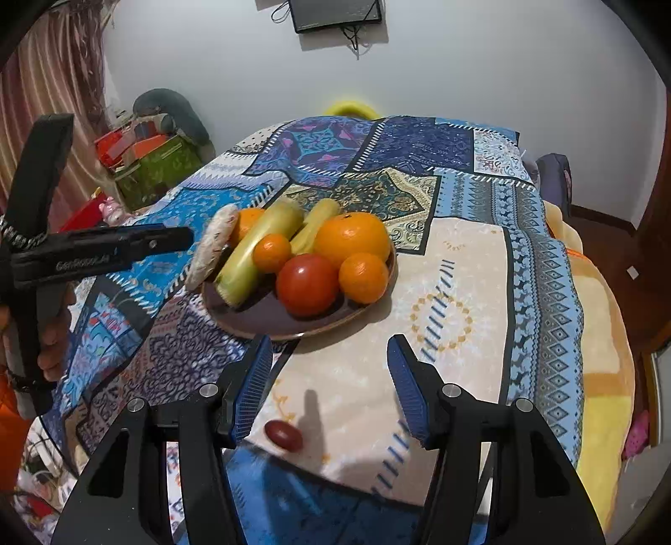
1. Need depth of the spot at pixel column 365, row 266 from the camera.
17.9 centimetres
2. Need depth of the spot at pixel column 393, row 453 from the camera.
13.7 centimetres
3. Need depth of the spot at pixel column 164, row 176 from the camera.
118.4 centimetres
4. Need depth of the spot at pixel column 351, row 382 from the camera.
17.5 centimetres
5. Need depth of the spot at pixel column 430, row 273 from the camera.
22.7 centimetres
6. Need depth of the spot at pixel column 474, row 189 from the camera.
32.9 centimetres
